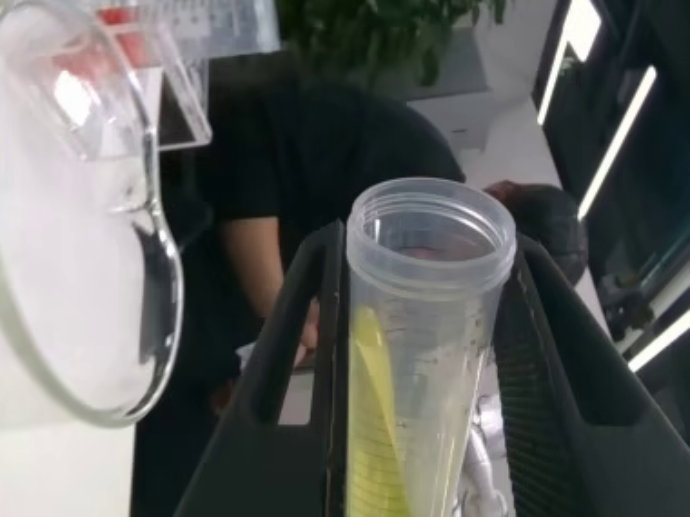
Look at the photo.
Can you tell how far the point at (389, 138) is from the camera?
approximately 85 cm
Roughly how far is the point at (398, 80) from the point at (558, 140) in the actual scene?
approximately 254 cm
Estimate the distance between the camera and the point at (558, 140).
approximately 485 cm
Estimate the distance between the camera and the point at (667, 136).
approximately 371 cm
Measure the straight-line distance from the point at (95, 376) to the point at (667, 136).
approximately 425 cm
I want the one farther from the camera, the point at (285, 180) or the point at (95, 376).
the point at (285, 180)
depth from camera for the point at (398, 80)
approximately 282 cm
